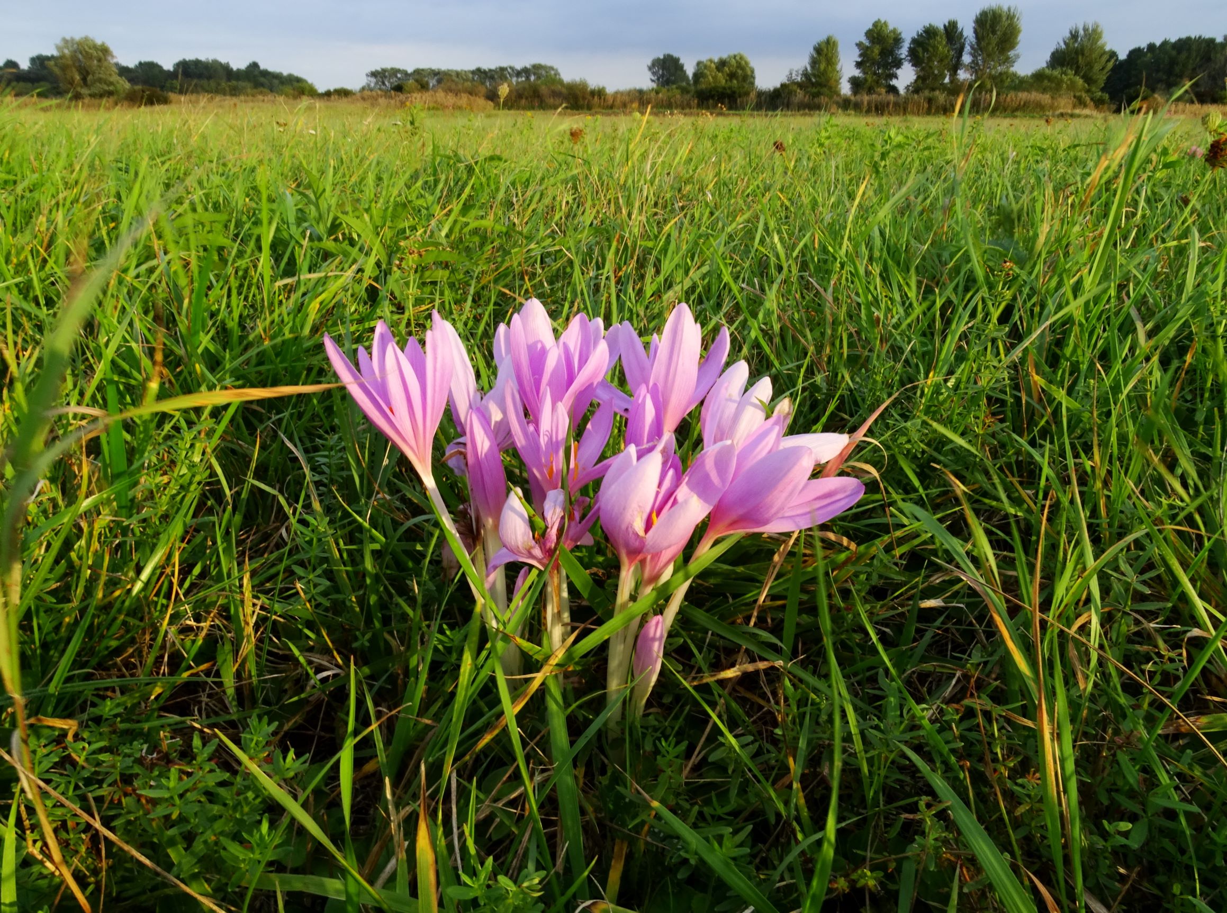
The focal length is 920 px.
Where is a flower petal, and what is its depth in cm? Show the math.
Position in the image: (676, 366)
Edge pixels: (670, 430), (682, 305)
Size in pixels = sqrt((682 - 670)^2 + (430 - 305)^2) = 126 px
Real size ≈ 4.3 cm
Distance = focal length * real size / size in pixels = 920 * 4.3 / 126 = 31.4 cm
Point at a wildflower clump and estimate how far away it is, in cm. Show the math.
Position in the image: (599, 465)
Edge pixels: (334, 367), (844, 509)
Size in pixels = sqrt((844 - 334)^2 + (509 - 367)^2) = 529 px
Real size ≈ 17.5 cm
Distance = focal length * real size / size in pixels = 920 * 17.5 / 529 = 30.4 cm
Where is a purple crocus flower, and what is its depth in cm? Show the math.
Position in the image: (400, 389)
Edge pixels: (376, 324), (432, 482)
Size in pixels = sqrt((432 - 376)^2 + (482 - 324)^2) = 168 px
Real size ≈ 5.5 cm
Distance = focal length * real size / size in pixels = 920 * 5.5 / 168 = 30.1 cm
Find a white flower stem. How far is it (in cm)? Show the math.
Position in the image: (496, 593)
Edge pixels: (425, 475), (518, 674)
Size in pixels = sqrt((518 - 425)^2 + (674 - 475)^2) = 220 px
Real size ≈ 7.2 cm
Distance = focal length * real size / size in pixels = 920 * 7.2 / 220 = 30.1 cm
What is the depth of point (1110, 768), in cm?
30.3
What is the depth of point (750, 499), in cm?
27.6
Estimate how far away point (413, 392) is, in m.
0.30
